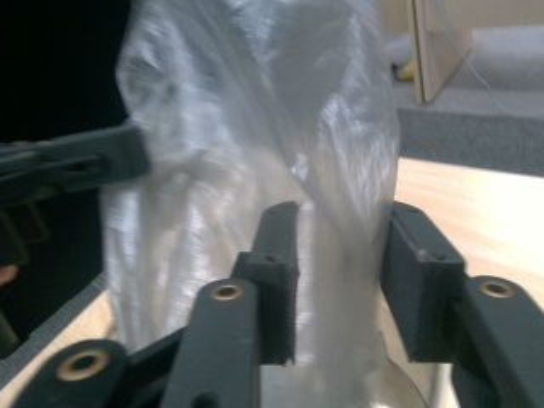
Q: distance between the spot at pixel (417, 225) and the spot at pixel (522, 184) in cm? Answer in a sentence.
The straight-line distance between the spot at pixel (417, 225) and the spot at pixel (522, 184) is 36 cm.
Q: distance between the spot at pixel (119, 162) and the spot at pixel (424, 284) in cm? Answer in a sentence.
The straight-line distance between the spot at pixel (119, 162) and the spot at pixel (424, 284) is 15 cm.
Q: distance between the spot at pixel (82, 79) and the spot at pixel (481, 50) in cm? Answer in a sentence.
The straight-line distance between the spot at pixel (82, 79) and the spot at pixel (481, 50) is 186 cm.
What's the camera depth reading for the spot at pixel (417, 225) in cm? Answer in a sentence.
Along the camera's viewing axis, the spot at pixel (417, 225) is 9 cm out.
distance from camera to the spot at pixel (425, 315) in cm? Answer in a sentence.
The spot at pixel (425, 315) lies at roughly 7 cm from the camera.
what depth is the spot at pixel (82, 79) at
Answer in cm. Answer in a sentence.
The camera is separated from the spot at pixel (82, 79) by 113 cm.
